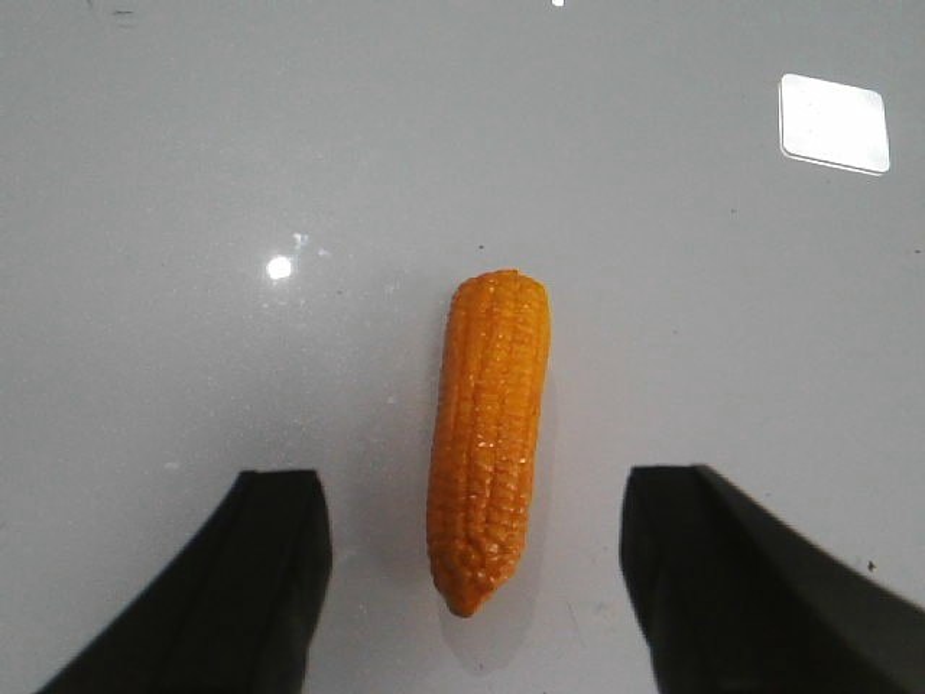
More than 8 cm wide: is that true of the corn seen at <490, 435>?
no
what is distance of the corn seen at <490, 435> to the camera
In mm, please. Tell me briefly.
The corn seen at <490, 435> lies at roughly 261 mm from the camera.
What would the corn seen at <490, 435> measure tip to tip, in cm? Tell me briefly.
Along its longest axis, the corn seen at <490, 435> measures 13.5 cm.
